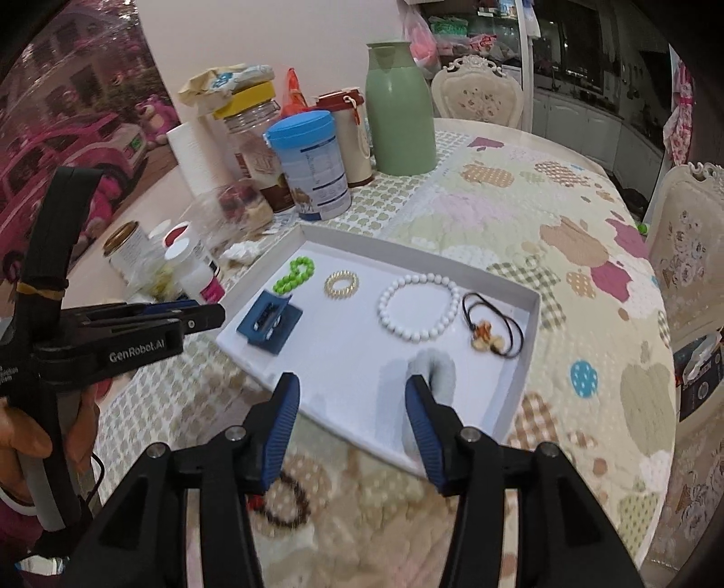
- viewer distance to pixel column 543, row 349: 23 cm.
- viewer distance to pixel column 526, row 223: 35 cm.
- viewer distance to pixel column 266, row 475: 7 cm.
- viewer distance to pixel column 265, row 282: 38 cm.
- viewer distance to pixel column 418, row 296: 31 cm.
